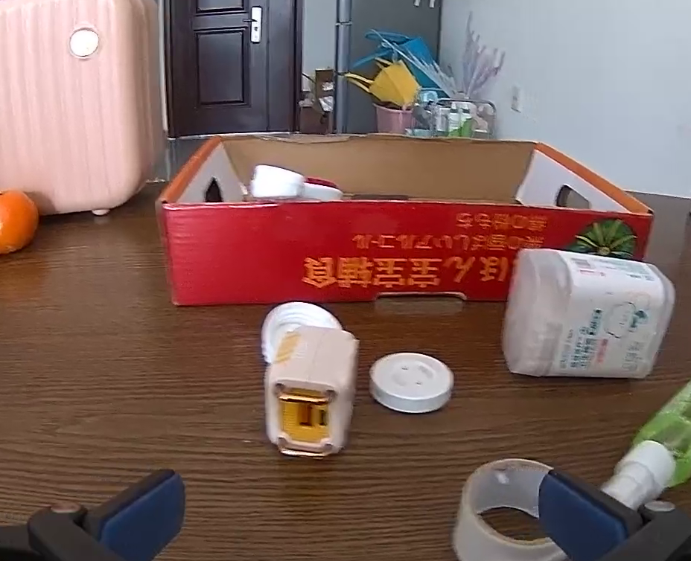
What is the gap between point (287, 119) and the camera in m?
4.634

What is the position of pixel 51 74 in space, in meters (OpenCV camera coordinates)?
(-0.272, -0.197, 0.441)

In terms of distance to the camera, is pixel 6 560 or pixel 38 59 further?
pixel 38 59

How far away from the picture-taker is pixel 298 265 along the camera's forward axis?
0.342 m

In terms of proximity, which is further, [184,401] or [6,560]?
[184,401]

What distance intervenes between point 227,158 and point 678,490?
1.524 feet

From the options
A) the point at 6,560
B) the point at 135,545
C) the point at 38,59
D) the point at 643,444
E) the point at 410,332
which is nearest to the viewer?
the point at 6,560

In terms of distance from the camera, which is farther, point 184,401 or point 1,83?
point 1,83

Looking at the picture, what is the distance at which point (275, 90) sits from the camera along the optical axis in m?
4.518

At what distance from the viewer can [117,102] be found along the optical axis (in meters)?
0.467

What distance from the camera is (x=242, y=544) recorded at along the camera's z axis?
0.616 feet

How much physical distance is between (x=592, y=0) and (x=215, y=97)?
3.769m

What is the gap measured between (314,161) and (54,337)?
0.307m

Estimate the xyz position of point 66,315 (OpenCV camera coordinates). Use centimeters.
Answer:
(-18.8, 2.0, 34.2)

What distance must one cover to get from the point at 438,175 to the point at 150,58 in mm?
314

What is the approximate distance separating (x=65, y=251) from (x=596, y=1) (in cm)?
138.8

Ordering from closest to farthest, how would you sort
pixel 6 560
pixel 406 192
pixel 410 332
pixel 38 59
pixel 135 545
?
pixel 6 560
pixel 135 545
pixel 410 332
pixel 38 59
pixel 406 192

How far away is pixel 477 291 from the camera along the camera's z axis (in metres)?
0.360

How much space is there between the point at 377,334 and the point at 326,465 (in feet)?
0.367

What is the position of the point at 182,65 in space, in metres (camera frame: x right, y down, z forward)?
(-1.377, -1.837, 4.342)

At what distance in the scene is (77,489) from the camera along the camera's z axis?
206mm

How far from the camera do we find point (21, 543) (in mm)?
77

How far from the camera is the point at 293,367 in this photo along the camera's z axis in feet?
0.737
